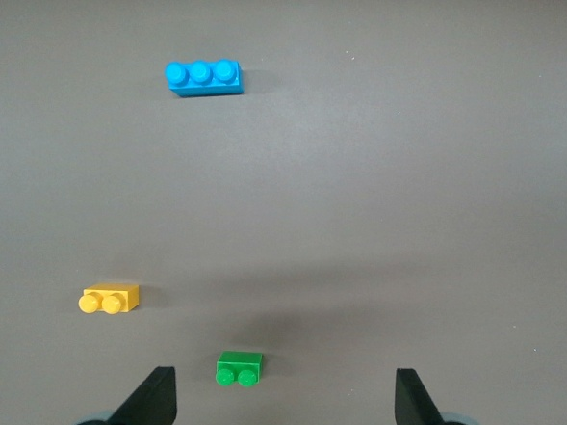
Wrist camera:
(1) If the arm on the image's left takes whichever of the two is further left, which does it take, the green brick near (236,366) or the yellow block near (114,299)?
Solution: the yellow block
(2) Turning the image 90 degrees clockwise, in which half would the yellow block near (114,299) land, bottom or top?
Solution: top
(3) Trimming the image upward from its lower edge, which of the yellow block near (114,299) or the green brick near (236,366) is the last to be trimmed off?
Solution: the yellow block
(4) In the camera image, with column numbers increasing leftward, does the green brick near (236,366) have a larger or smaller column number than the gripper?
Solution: larger
